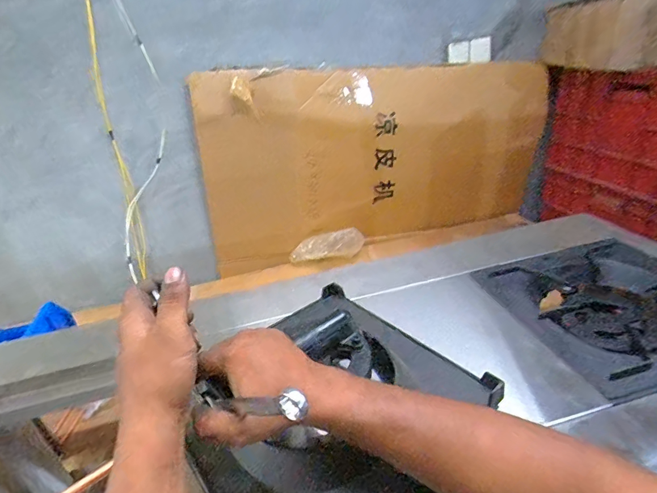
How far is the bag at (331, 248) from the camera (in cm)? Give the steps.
Edge pixels: (292, 251), (364, 242)
True span: about 23.8 cm
Span in the image = sqrt((364 - 292)^2 + (251 - 242)^2) = 73 px
Focal length: about 410 px
Distance = focal length * true span / span in the image = 410 * 23.8 / 73 = 133.7 cm
